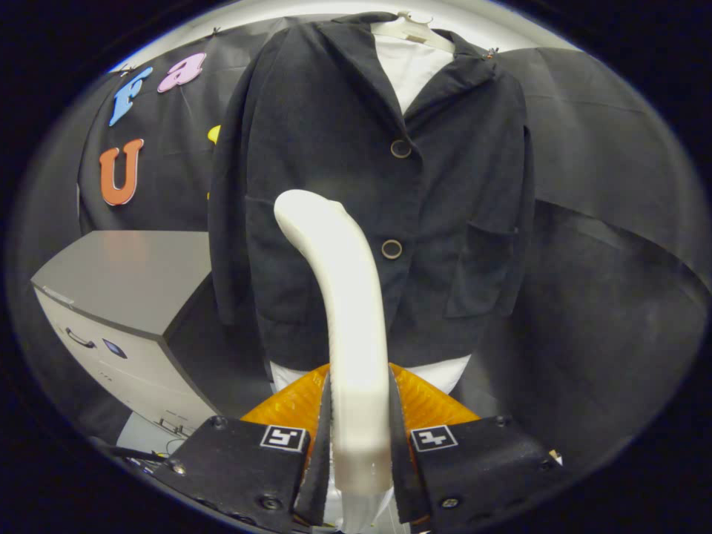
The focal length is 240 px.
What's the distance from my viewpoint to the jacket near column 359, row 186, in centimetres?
21.9 centimetres
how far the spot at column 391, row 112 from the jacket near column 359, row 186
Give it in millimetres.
93 millimetres
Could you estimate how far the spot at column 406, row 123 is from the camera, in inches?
7.9 inches
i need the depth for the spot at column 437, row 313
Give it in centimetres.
28.6 centimetres
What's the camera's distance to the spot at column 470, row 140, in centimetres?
21.7 centimetres
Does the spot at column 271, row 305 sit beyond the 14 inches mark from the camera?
No
